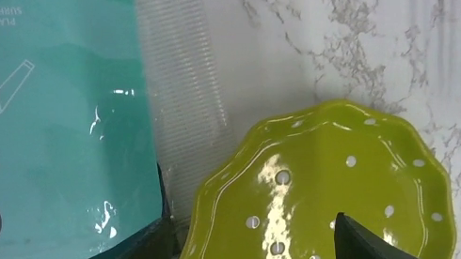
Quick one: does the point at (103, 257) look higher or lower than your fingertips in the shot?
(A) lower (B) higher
(A) lower
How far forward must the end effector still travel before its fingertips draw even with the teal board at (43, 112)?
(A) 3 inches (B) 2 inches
(A) 3 inches
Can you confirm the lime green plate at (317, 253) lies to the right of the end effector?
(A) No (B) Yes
(B) Yes
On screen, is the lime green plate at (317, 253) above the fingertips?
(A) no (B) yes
(A) no
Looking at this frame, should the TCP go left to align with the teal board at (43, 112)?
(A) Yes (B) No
(A) Yes
